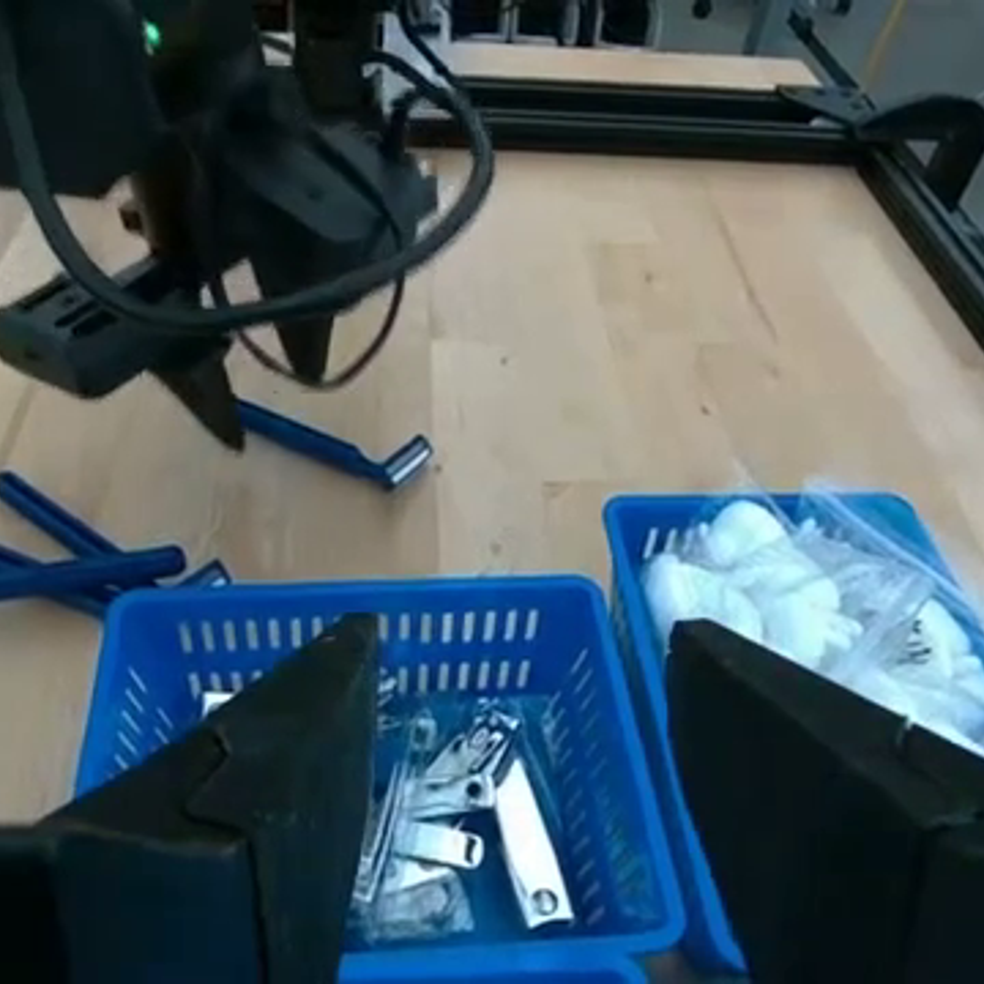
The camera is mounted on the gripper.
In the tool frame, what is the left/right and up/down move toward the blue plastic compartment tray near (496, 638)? Right: 1 cm and down: 9 cm
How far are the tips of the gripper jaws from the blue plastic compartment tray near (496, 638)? Roughly 19 cm
